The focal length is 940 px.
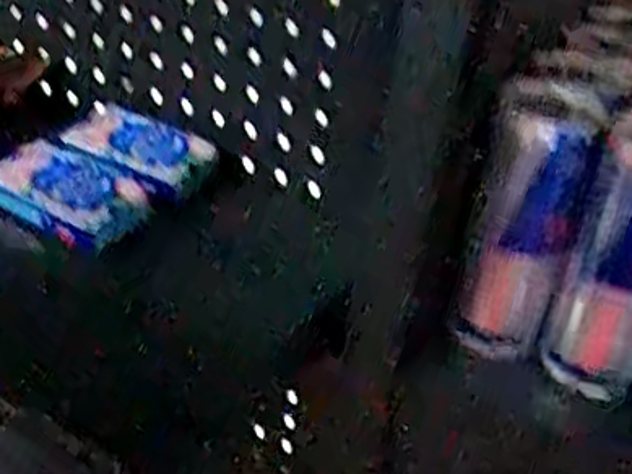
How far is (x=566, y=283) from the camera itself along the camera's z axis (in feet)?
1.556

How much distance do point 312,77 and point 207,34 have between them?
0.073 m

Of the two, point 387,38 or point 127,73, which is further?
point 127,73

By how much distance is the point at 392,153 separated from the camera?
0.549 m

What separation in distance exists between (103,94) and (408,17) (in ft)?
0.902

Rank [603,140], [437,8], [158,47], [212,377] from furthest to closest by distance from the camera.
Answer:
[212,377]
[158,47]
[603,140]
[437,8]

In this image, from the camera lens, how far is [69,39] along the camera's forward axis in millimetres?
621

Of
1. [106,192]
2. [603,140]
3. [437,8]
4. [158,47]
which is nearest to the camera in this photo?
[437,8]

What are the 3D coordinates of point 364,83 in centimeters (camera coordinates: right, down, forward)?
(2.6, -8.3, 50.8)

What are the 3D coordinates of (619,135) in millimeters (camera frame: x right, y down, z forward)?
(135, -45, 420)

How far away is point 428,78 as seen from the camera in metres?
0.465

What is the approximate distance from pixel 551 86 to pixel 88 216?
0.252 meters

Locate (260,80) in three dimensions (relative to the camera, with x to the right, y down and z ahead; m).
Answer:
(-0.033, -0.094, 0.565)

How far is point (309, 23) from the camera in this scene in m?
0.520

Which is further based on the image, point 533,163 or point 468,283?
point 468,283

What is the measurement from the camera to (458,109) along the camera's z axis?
0.459m

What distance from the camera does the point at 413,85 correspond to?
0.478 metres

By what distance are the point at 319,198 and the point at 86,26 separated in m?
0.188

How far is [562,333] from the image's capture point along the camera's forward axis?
0.504 meters

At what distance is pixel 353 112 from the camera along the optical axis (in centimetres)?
54.9

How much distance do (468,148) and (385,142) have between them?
8.5cm

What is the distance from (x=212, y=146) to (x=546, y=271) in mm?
233

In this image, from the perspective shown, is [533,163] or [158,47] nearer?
[533,163]
